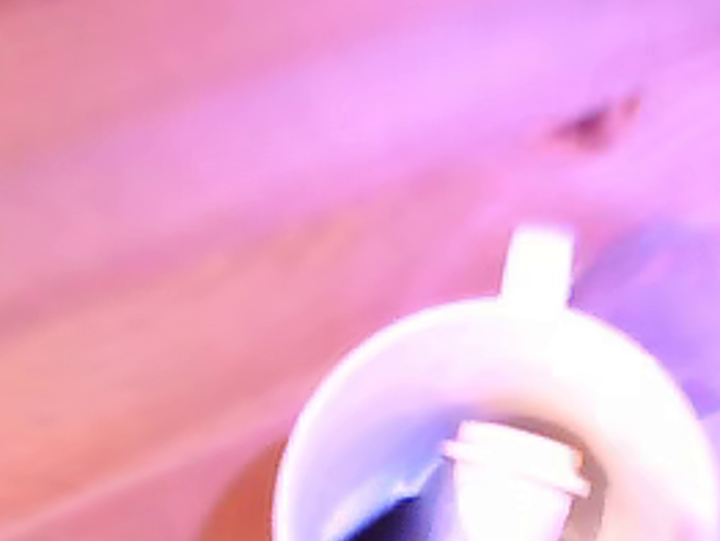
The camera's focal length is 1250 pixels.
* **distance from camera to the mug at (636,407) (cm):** 24
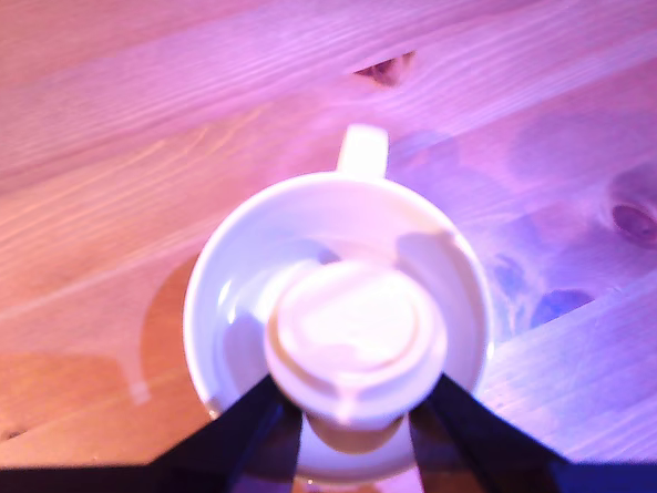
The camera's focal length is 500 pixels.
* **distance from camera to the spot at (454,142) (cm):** 23
